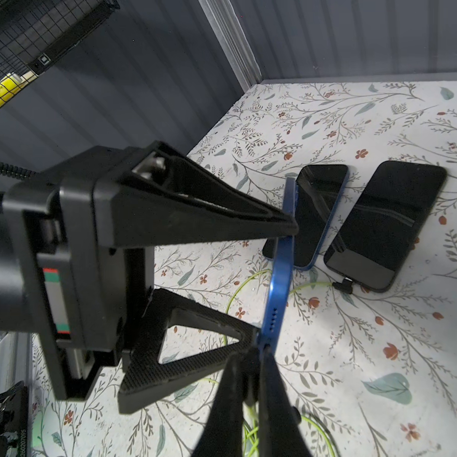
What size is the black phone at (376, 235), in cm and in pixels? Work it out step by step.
Physical size ≈ 14.7 cm
Opposite edges: (352, 280), (416, 163)
Size in pixels = √((416 − 352)² + (280 − 163)²) = 133 px
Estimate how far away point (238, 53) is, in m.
0.659
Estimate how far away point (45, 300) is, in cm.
9.1
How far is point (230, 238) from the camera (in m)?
0.101
